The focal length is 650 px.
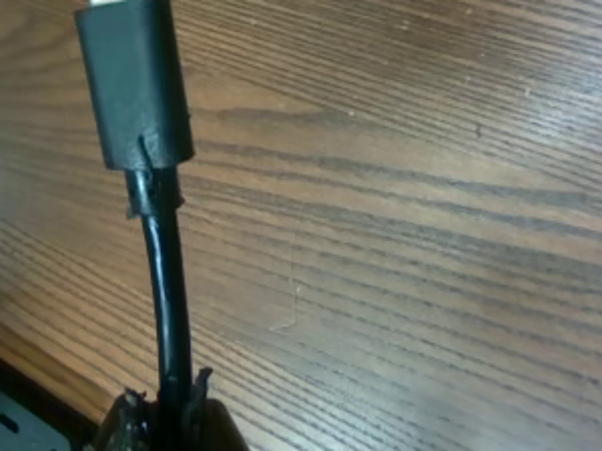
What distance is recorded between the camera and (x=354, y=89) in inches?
11.38

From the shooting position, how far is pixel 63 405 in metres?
0.365

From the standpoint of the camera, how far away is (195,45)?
1.028ft

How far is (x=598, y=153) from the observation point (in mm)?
261

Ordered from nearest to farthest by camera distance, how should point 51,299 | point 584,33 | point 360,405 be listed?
point 584,33 → point 360,405 → point 51,299

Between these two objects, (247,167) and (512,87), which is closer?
(512,87)

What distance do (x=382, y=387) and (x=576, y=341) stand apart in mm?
79

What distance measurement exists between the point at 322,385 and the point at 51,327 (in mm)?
163

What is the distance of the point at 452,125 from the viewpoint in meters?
0.277

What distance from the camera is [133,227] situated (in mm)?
336

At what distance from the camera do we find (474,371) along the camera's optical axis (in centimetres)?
28.4

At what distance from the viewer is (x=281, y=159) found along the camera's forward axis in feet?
0.997

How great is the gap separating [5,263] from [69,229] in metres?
0.056

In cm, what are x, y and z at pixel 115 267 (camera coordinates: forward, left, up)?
(34.3, 10.0, -2.3)

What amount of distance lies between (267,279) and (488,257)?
0.318 ft

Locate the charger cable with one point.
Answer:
(167, 305)

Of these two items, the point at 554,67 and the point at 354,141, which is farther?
the point at 354,141

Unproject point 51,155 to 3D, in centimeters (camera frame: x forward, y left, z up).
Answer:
(35.2, 14.2, 4.0)
